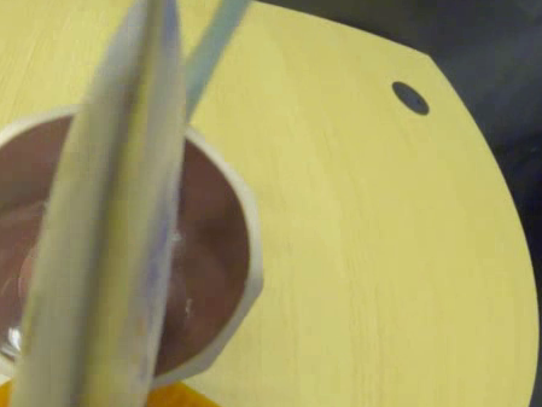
Checking: how far is pixel (237, 77) from my camera right now in mm?
Answer: 324 mm.
Quick one: depth of pixel (73, 54) in mm?
Answer: 265 mm.
Tell me how far it is between pixel (237, 77) and pixel (356, 9). Answer in mm.
Answer: 270 mm.
What's the as-the-crow-flies distance from pixel (190, 163) to pixel (273, 112) in mm?
Answer: 226 mm.
Which is more close to camera, pixel (326, 32) or pixel (190, 163)?
Answer: Pixel (190, 163).
How far is pixel (273, 112) from me, looking through this camera in mm?
Answer: 317 mm.
